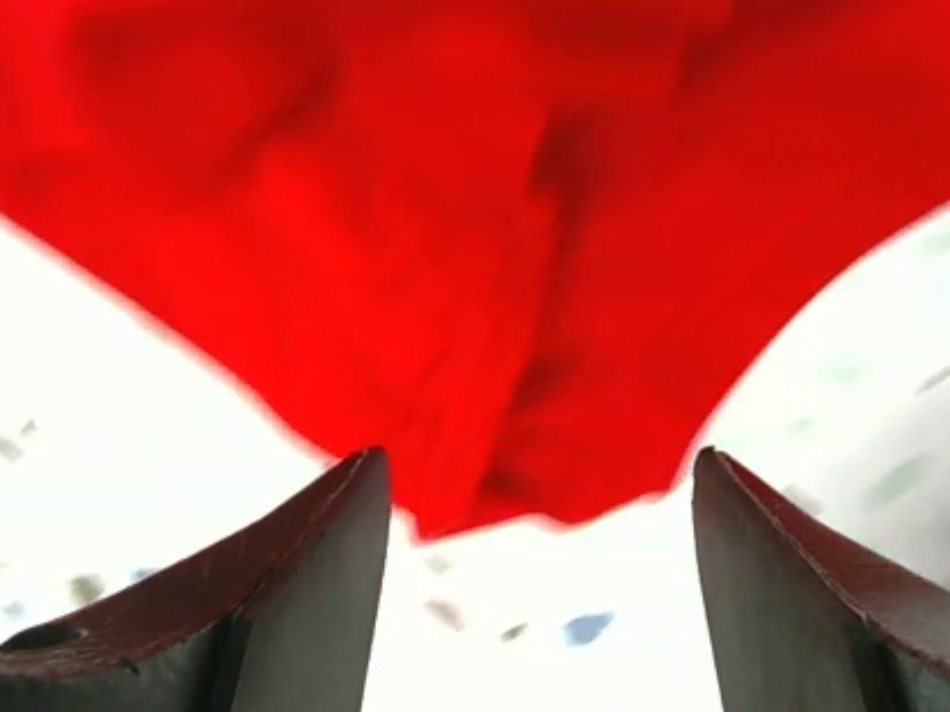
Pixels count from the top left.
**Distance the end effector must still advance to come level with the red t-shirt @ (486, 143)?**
The approach depth from the fingertips to the red t-shirt @ (486, 143) is about 7.1 cm.

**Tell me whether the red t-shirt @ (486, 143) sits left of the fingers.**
yes

